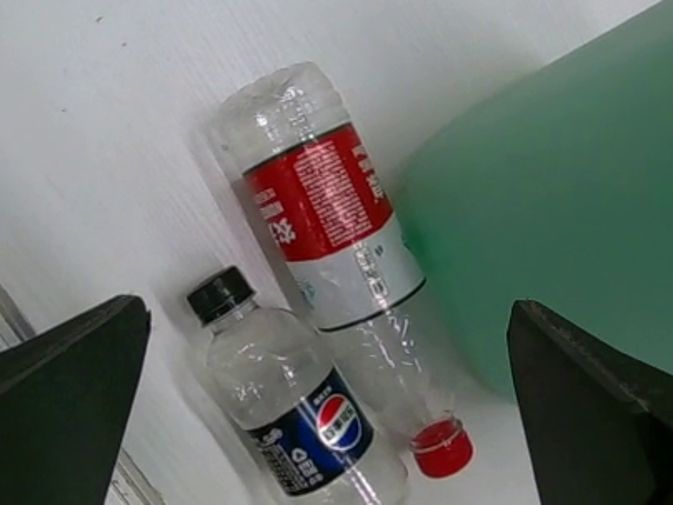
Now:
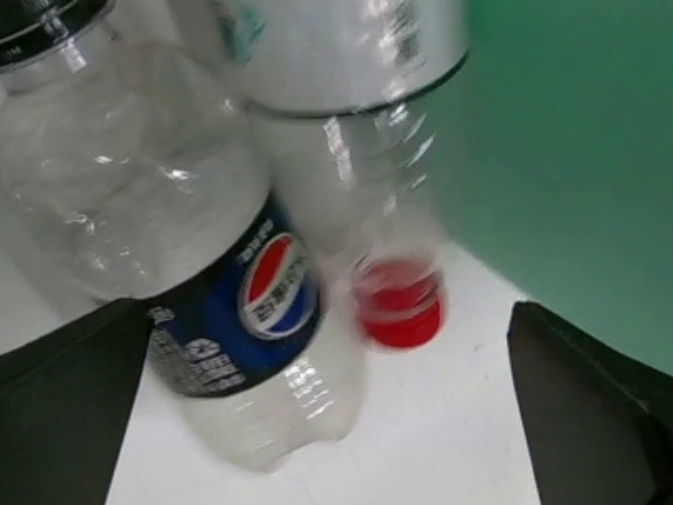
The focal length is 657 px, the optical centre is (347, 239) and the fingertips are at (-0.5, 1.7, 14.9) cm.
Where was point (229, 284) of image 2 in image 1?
[309, 415]
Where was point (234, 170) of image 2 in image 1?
[311, 358]
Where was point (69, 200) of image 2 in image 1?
[238, 377]
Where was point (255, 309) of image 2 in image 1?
[324, 431]
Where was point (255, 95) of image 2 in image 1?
[319, 325]
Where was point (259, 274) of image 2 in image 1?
[324, 412]
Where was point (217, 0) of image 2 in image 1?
[297, 285]
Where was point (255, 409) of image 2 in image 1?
[335, 501]
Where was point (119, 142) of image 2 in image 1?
[258, 349]
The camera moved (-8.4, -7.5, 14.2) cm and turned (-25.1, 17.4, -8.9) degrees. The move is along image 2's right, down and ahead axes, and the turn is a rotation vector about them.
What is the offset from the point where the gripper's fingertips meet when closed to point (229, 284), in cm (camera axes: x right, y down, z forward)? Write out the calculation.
Same point in image 1: (309, 415)
Lens distortion: small
With the camera's turn undone = (309, 415) rotated by (25.1, -17.4, 8.9) degrees = (93, 98)
Disparity in y = 98 - 284 = -186 px
Pixels from centre = 98 - 239 = -141 px
Depth = (focal length * move down - pixels from centre * move ahead) / disparity = (657 * (-7.5) - (-141) * 14.2) / (-186) = (-4927.5 - (-2002.2)) / (-186) = -2925.3 / (-186) = 15.7 cm
Right of the camera = (x - centre x) * depth / focal length = (229 - 347) * 15.7 / 657 = -2.8 cm
Down from the camera = (y - centre y) * depth / focal length = (284 - 239) * 15.7 / 657 = 1.1 cm
From the fingertips = (right, down, depth) - fingertips = (-2.8, 1.1, 15.7) - (-0.5, 1.7, 14.9) = (-2.3, -0.6, 0.8) cm
If I closed now, would that point be between the fingertips? maybe
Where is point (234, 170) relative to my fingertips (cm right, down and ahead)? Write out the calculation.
Same point in image 1: (311, 358)
Lens distortion: small
With the camera's turn undone = (311, 358) rotated by (25.1, -17.4, 8.9) degrees = (99, 37)
Disparity in x = 99 - 234 = -135 px
Pixels from centre = 99 - 347 = -248 px
Depth = (focal length * move right - pixels from centre * move ahead) / disparity = (657 * (-8.4) - (-248) * 14.2) / (-135) = (-5518.8 - (-3521.6)) / (-135) = -1997.2 / (-135) = 14.8 cm
Right of the camera = (x - centre x) * depth / focal length = (234 - 347) * 14.8 / 657 = -2.5 cm
Down from the camera = (y - centre y) * depth / focal length = (170 - 239) * 14.8 / 657 = -1.6 cm
From the fingertips = (right, down, depth) - fingertips = (-2.5, -1.6, 14.8) - (-0.5, 1.7, 14.9) = (-2.0, -3.3, -0.1) cm
If I closed now, would that point be between the fingertips? no
